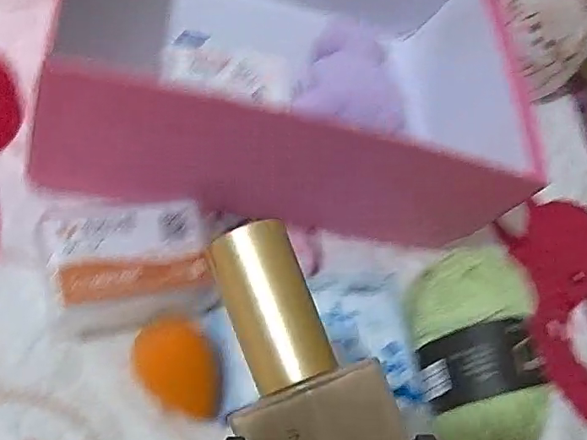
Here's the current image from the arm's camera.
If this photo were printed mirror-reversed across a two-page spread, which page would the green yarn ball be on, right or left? left
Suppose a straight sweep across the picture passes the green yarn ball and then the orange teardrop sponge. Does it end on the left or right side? left
